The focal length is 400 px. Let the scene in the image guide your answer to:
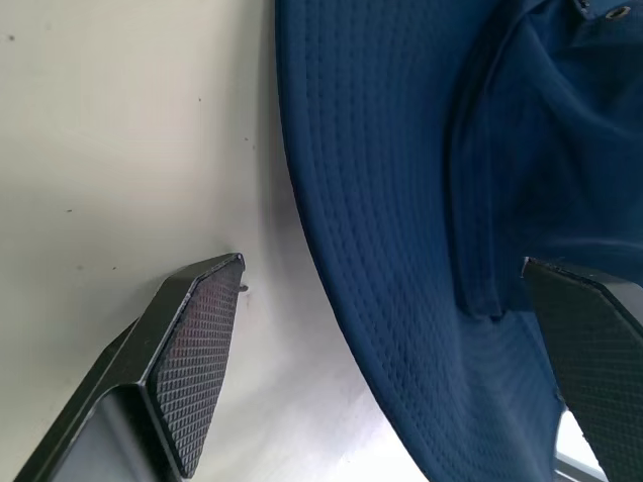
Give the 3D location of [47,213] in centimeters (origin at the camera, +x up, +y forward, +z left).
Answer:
(0.5, 7.3, 5.1)

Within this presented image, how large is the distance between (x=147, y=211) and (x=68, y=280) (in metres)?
0.021

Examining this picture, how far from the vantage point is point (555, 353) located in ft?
0.287

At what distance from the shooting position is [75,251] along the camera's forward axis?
7.9 cm

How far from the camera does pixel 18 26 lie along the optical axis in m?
0.066

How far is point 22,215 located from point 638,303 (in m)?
0.110

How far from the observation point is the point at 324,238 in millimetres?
105

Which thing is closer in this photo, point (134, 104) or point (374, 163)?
point (134, 104)

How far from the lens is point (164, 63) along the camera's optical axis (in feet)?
0.276

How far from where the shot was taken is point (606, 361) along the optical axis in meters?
0.071

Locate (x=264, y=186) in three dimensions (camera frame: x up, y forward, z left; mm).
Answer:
(14, 105, 15)

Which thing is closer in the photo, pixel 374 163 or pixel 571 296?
pixel 571 296

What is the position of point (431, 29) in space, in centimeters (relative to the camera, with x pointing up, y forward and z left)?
(7.5, 14.1, -3.9)

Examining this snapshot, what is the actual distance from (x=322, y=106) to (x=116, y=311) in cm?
6.9

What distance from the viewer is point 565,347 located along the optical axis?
8.4cm

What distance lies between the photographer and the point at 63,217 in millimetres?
76

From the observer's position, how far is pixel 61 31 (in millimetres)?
69

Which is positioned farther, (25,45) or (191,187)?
(191,187)
